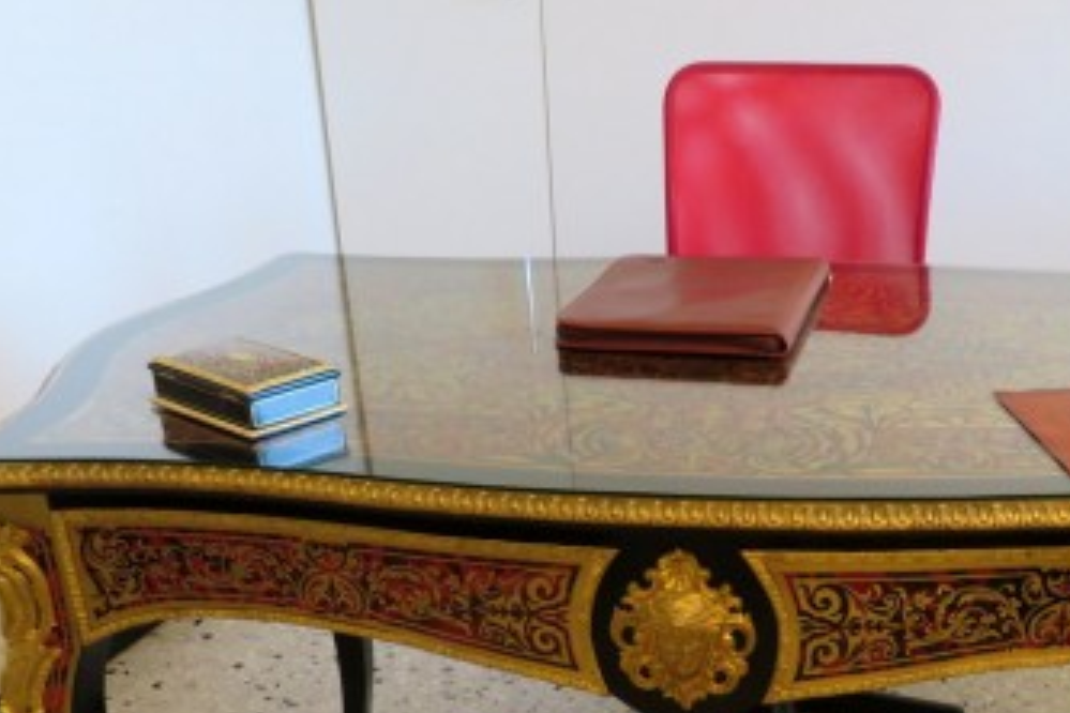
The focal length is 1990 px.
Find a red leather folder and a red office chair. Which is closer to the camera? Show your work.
Red leather folder: at (695, 306), depth ≈ 230.6 cm
Red office chair: at (801, 203), depth ≈ 292.3 cm
Depths: 230.6 < 292.3
Closer to the camera: red leather folder
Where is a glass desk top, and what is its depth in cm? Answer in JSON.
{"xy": [676, 435], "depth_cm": 203.1}
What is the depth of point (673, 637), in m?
1.976
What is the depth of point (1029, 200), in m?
3.713
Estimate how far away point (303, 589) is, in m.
2.066
